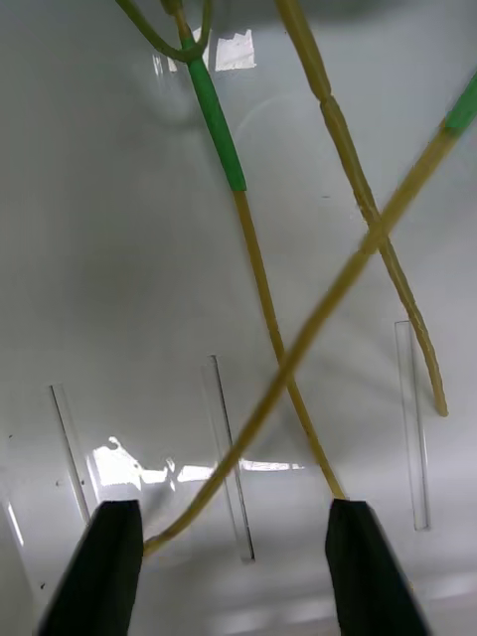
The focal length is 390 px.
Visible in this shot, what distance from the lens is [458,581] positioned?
0.431 feet

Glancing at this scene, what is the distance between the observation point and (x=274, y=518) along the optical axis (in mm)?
127

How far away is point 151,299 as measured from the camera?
0.112m

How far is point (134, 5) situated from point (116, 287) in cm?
7.3

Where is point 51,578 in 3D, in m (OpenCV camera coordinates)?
(-0.062, 0.087, 0.128)

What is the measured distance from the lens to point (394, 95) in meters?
0.104

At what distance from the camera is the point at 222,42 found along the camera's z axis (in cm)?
10.0

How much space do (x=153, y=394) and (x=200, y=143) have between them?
0.073 meters

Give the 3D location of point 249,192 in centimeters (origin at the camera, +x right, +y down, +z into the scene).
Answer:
(0.4, -3.5, 10.8)

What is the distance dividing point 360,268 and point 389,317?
17 millimetres

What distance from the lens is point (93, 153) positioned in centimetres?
10.2

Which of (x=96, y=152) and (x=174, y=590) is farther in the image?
(x=174, y=590)

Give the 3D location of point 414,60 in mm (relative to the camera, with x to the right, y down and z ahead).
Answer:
(48, -70, 104)

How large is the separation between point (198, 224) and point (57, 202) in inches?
1.50

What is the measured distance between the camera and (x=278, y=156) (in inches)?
4.17

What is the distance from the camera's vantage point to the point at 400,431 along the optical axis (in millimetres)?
123

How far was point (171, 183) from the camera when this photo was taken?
10.5cm

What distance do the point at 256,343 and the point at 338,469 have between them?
5.0cm

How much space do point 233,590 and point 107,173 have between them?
0.139 m

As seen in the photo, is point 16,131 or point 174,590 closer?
point 16,131
